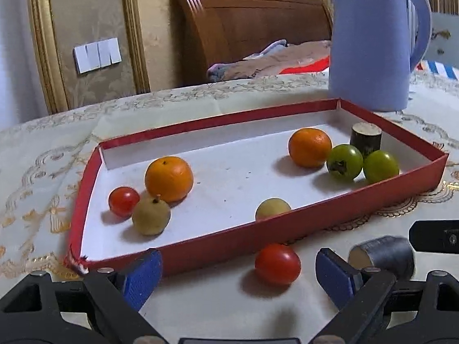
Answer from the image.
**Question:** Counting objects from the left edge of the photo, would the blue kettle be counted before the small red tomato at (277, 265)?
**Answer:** no

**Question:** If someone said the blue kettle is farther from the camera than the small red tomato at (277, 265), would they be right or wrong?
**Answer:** right

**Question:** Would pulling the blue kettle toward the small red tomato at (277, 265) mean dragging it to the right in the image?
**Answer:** no

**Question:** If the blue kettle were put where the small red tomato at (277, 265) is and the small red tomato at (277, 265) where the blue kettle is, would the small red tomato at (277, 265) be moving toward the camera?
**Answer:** no

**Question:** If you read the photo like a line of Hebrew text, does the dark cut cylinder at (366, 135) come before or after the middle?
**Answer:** before

